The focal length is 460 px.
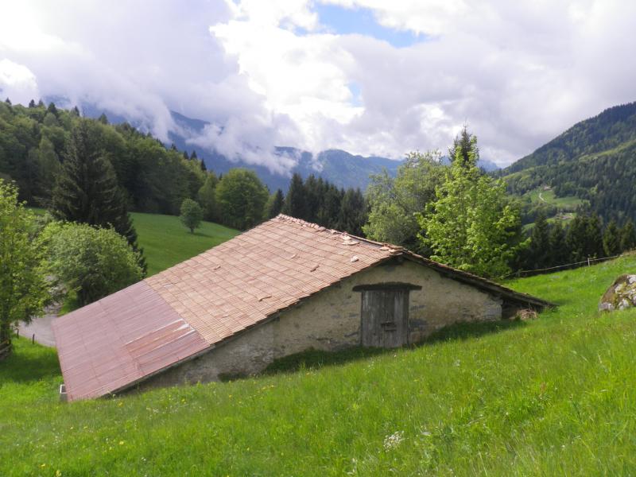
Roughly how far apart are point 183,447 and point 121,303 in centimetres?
1512

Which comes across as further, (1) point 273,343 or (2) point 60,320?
(2) point 60,320

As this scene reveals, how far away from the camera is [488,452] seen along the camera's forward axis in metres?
4.16

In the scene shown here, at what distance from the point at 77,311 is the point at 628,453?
2248 centimetres

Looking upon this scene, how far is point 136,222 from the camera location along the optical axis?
79.2m

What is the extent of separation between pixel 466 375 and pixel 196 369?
8.29m

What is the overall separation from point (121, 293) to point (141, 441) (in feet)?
53.2

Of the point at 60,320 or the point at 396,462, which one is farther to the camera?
the point at 60,320

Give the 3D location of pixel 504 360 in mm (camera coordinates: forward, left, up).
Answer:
(6969, -2844, -1862)

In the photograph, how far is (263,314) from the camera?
42.5ft

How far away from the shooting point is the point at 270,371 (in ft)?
42.4

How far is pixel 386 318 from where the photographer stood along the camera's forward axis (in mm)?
14664

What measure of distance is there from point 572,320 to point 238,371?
30.1 ft

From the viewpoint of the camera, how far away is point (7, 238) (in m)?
23.1

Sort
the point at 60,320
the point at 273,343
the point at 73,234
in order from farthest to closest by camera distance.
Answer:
the point at 73,234
the point at 60,320
the point at 273,343

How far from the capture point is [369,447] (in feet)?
17.0

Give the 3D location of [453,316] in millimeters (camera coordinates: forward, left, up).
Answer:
(15805, -4690, -2710)

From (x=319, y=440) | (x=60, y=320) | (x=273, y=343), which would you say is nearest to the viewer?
(x=319, y=440)

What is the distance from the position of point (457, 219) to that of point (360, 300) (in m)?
11.3

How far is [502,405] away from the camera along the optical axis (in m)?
5.10

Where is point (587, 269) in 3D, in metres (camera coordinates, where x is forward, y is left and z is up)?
(28.28, -16.71, -1.90)

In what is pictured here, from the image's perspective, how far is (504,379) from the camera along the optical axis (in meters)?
5.82

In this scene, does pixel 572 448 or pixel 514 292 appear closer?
pixel 572 448
